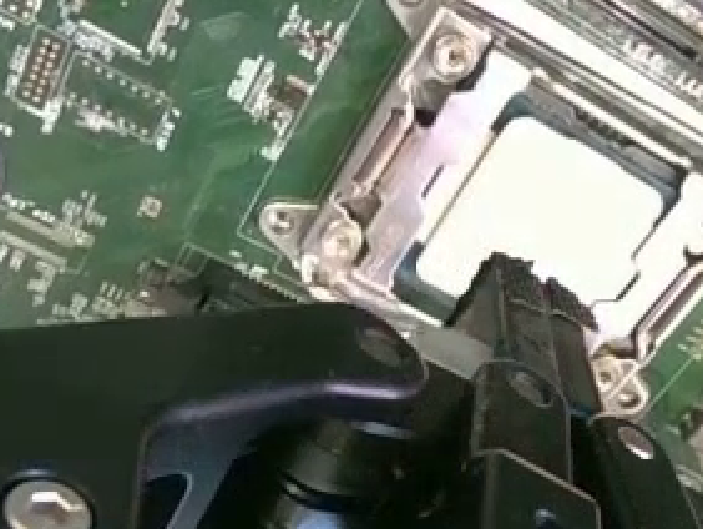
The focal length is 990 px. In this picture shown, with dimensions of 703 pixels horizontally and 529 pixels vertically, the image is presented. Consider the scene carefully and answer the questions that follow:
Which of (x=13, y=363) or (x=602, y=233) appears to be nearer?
(x=13, y=363)

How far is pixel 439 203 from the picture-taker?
20.7cm

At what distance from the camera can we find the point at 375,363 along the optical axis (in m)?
0.107

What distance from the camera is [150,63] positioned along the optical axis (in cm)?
20.5

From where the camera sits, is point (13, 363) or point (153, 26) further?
point (153, 26)

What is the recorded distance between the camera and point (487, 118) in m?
0.197

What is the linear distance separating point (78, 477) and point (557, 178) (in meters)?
0.145

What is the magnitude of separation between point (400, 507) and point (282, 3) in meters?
0.118

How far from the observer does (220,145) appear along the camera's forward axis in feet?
0.696

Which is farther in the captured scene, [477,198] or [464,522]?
[477,198]

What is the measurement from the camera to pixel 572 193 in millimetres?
203

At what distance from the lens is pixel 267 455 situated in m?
0.104

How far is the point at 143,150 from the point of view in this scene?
21.4cm

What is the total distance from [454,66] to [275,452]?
11.0 cm

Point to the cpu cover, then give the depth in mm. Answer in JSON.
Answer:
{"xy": [380, 155], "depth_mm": 203}

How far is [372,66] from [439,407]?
0.340ft

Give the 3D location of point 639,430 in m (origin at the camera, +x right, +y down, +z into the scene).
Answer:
(0.038, 0.021, 0.125)

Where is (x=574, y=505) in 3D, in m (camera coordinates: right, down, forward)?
(0.022, 0.023, 0.093)
